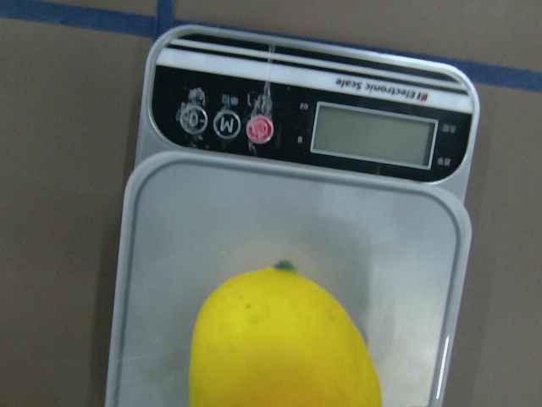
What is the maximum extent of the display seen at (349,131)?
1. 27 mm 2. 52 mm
2
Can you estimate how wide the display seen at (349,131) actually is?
21 mm
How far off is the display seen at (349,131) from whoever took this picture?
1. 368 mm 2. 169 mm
2
